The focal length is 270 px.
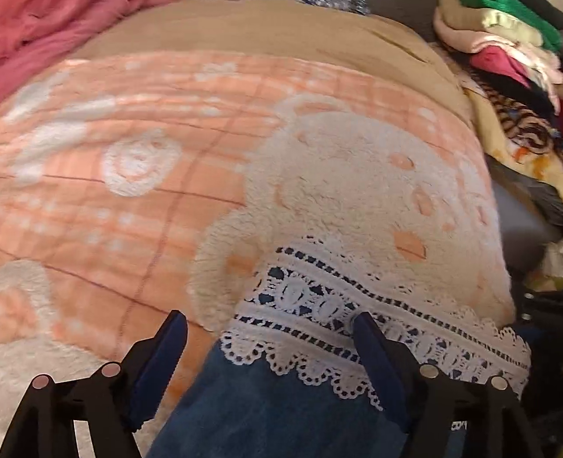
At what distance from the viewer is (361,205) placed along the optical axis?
0.176 m

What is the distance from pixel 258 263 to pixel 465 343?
12.0 cm

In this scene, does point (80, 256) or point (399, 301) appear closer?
point (399, 301)

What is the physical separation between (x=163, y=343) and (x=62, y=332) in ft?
0.303

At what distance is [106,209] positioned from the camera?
0.154m

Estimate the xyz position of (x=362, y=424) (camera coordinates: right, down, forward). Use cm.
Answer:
(3.8, 8.7, 9.4)

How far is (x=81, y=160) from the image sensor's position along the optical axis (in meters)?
0.173

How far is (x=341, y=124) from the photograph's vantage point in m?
0.229

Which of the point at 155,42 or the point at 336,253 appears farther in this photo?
the point at 155,42

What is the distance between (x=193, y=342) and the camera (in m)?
0.120

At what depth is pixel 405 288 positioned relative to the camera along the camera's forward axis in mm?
115

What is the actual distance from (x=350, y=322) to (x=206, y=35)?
474mm

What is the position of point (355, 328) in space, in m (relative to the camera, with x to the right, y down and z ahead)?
(0.031, 0.040, 0.101)

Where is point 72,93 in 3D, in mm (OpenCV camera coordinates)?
(-262, -180, 234)

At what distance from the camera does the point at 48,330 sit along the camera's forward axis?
0.106m

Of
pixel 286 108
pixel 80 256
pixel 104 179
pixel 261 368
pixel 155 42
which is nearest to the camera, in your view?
pixel 261 368

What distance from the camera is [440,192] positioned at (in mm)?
197

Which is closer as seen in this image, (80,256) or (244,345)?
(244,345)

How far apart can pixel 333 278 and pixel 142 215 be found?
121 millimetres

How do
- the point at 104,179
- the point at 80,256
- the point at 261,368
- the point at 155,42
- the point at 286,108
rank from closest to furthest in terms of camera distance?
1. the point at 261,368
2. the point at 80,256
3. the point at 104,179
4. the point at 286,108
5. the point at 155,42

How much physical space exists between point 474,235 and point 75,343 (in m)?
0.287

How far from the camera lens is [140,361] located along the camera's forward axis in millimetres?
70

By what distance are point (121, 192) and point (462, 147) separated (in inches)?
13.18
